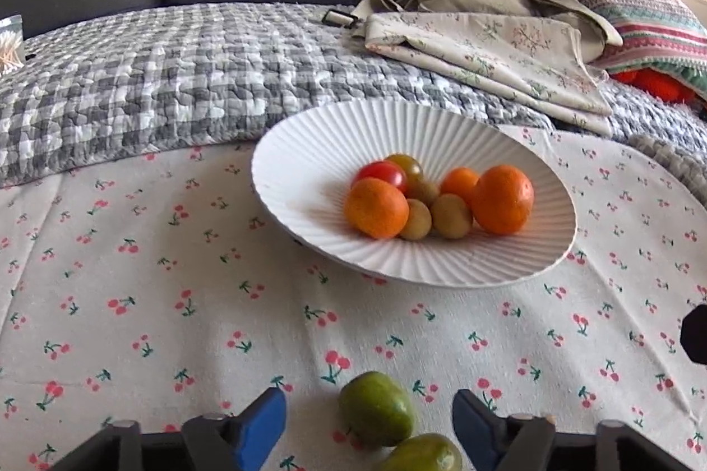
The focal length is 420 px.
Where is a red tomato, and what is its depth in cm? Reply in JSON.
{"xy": [390, 168], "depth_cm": 26.1}
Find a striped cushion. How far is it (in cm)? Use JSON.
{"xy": [664, 36], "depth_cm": 44.7}
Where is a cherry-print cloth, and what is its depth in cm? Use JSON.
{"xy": [144, 289], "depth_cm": 21.8}
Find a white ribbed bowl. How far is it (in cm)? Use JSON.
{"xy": [306, 163], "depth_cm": 27.5}
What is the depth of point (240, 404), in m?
0.18
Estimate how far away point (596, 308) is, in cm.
25.3
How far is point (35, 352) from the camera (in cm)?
17.8
